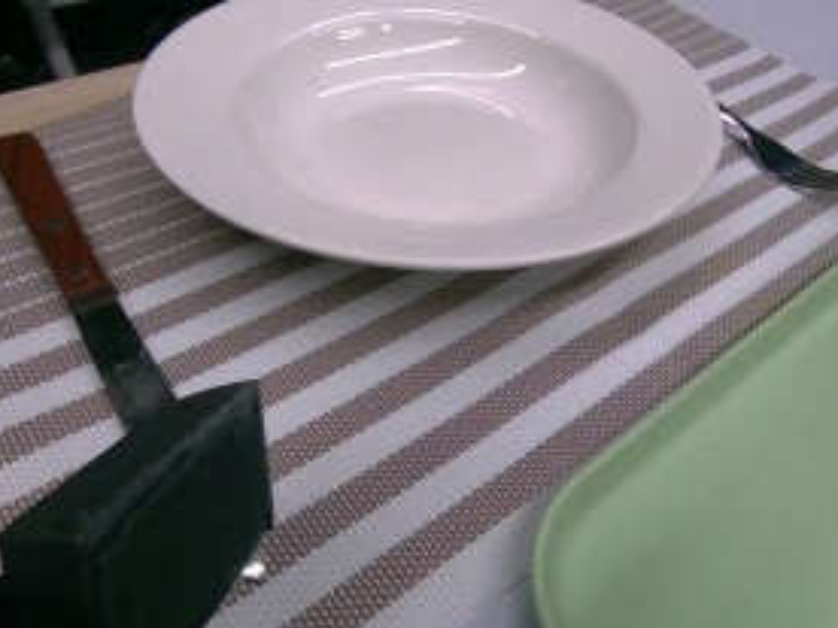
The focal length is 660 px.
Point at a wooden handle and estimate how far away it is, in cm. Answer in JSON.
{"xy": [19, 156], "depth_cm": 23.3}
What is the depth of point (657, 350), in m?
0.21
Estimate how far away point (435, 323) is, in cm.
21.3
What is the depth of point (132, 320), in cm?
20.3
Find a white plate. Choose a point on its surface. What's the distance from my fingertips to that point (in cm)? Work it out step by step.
Where the fingertips would meet: at (569, 408), depth ≈ 11.4 cm
White plate: at (463, 135), depth ≈ 27.1 cm
Forward = object depth - fingertip depth = 27.1 - 11.4 = 15.7 cm
Right of the fingertips ≈ -3.0 cm
Down from the fingertips ≈ -10.2 cm
Distance = √(forward² + right² + down²) = √(15.7² + (-3.0)² + (-10.2)²) = 19.0 cm
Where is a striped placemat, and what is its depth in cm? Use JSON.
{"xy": [453, 383], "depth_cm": 19.8}
